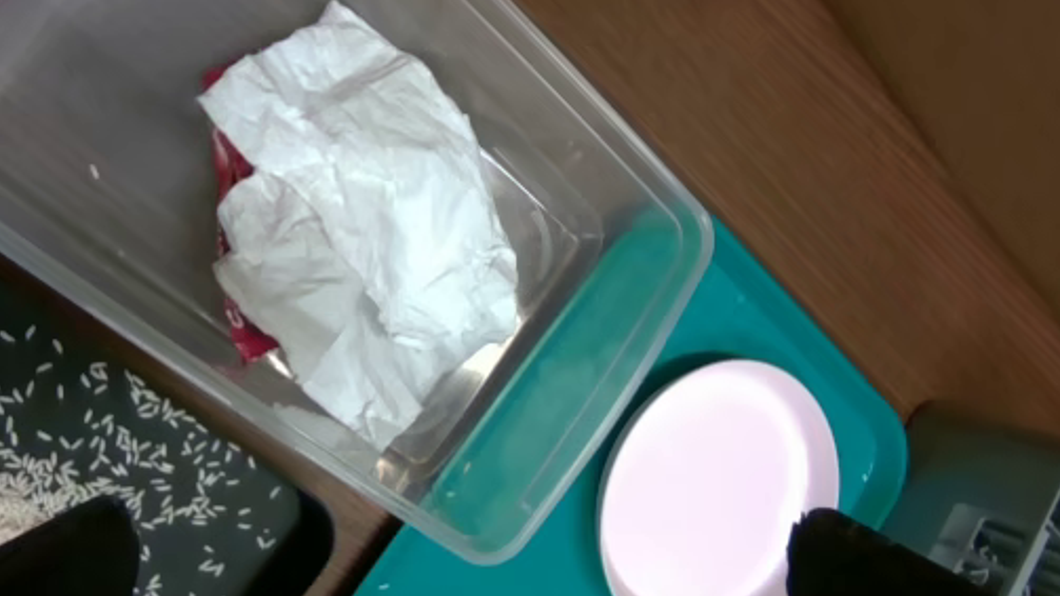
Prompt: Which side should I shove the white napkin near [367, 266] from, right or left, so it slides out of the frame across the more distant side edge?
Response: Left

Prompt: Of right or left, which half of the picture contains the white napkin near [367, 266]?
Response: Left

